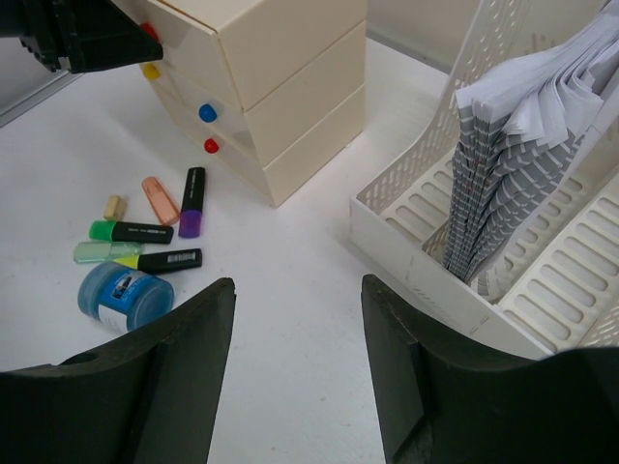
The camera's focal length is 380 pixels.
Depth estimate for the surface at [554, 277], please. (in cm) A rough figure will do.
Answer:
Roughly 40 centimeters.
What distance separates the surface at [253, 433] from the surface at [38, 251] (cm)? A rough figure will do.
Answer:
Best guess: 36 centimeters.
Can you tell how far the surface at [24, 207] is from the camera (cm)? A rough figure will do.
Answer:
52 centimeters.
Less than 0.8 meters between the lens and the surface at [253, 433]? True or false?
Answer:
True
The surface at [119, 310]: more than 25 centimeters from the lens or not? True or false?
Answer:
True
